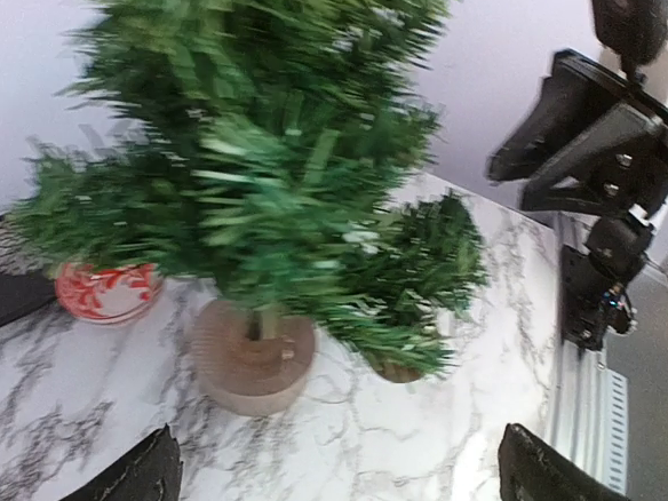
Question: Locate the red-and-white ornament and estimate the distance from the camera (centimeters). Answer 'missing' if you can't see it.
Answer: (108, 291), 35.8 centimeters

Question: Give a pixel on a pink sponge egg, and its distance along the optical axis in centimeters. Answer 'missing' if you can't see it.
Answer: missing

